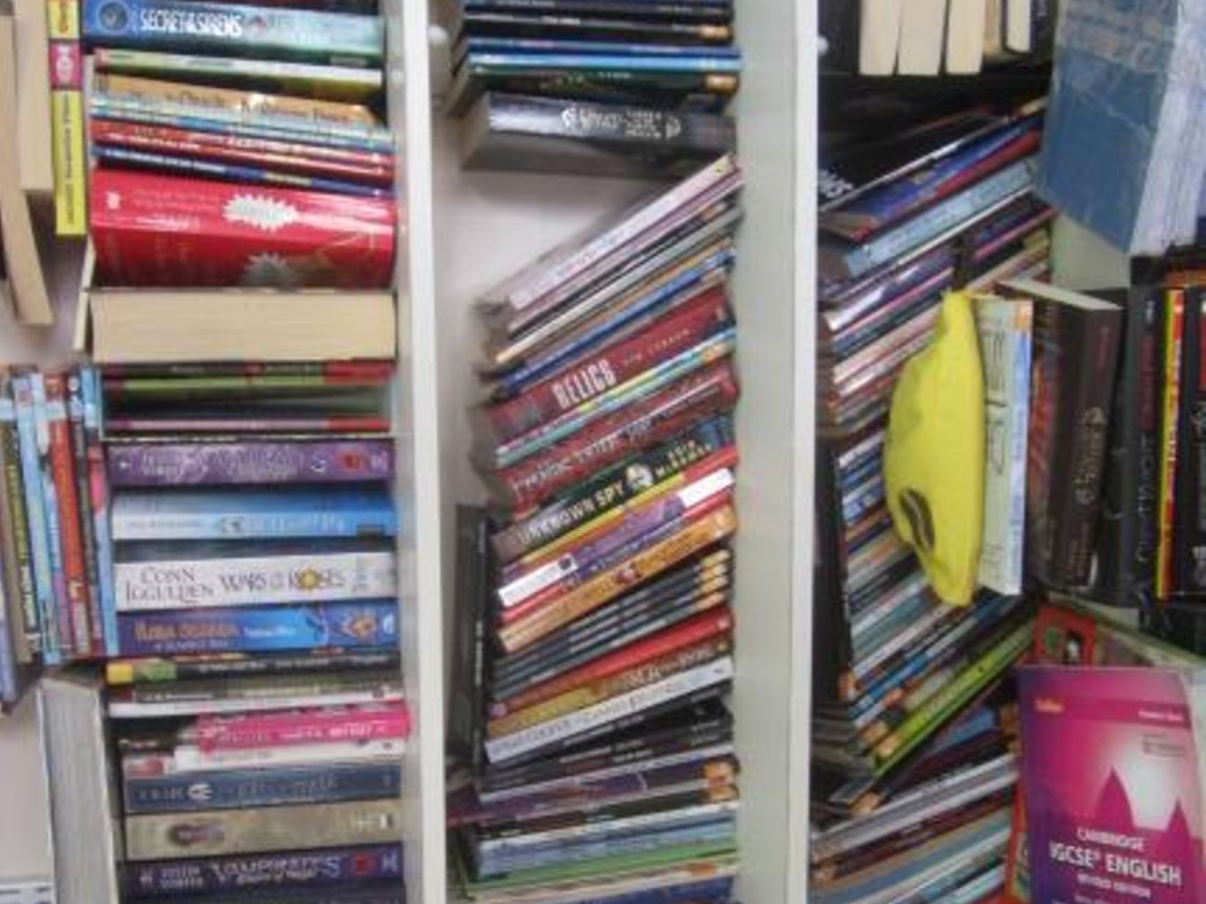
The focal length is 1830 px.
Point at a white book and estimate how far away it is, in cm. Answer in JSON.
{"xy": [1003, 433], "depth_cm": 122.3}
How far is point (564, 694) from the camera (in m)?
1.269
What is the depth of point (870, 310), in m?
1.287
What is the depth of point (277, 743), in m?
1.203
